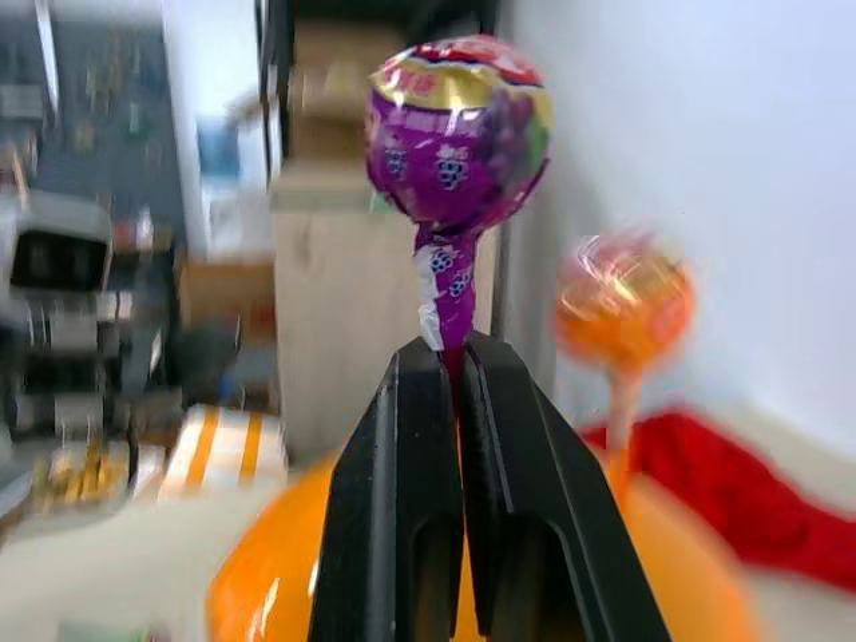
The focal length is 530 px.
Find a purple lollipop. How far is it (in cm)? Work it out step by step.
Pixel: (458, 126)
Edges: (459, 36), (459, 371)
Apparent size = 371 − 36 = 335 px
True size ≈ 5.5 cm
Distance = focal length × true size ÷ apparent size = 530 × 5.5 ÷ 335 = 8.7 cm
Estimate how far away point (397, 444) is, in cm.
6.4
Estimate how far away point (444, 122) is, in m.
0.08
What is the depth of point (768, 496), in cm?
44.5
